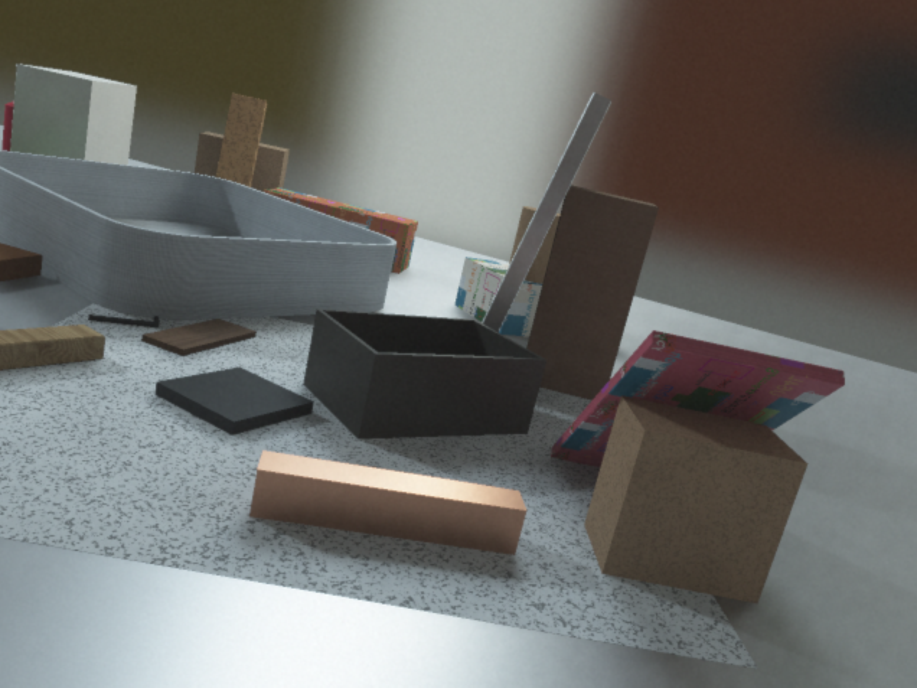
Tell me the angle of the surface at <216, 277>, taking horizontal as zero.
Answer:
90°
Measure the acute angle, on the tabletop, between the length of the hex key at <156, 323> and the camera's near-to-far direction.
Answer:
66°
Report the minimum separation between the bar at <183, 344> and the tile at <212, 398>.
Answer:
4 cm
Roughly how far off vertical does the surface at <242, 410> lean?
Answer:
89°
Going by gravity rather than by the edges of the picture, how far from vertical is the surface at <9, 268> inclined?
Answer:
0°
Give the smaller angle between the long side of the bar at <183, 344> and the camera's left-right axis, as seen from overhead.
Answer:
69°
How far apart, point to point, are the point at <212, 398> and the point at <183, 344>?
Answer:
9 cm
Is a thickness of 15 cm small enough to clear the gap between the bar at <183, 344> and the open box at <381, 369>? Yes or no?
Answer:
No
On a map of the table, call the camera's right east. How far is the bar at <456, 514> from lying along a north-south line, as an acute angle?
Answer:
80°
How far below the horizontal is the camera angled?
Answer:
15°
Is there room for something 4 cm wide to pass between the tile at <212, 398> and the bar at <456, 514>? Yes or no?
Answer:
Yes
